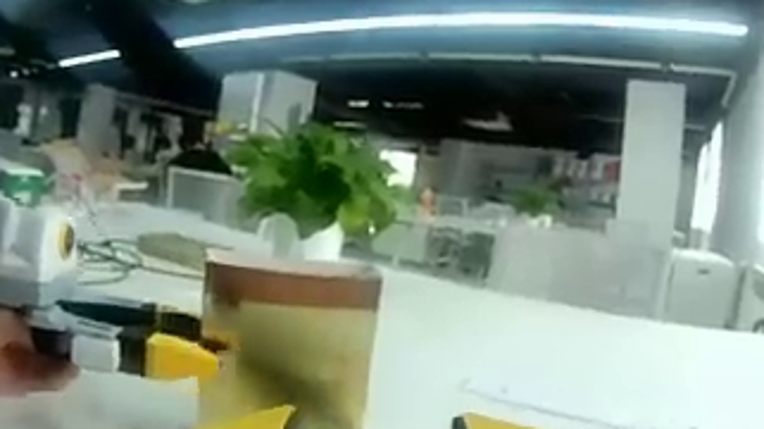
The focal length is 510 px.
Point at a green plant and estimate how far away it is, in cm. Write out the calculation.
Position in the image: (312, 172)
Edges: (247, 182), (387, 176)
Size in pixels = sqrt((387 - 247)^2 + (182 - 176)^2) = 140 px
Actual size: about 26.7 cm
Depth = focal length * actual size / size in pixels = 510 * 26.7 / 140 = 97.3 cm
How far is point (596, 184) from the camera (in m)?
5.332
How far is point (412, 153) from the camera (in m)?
5.540
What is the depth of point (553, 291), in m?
1.190
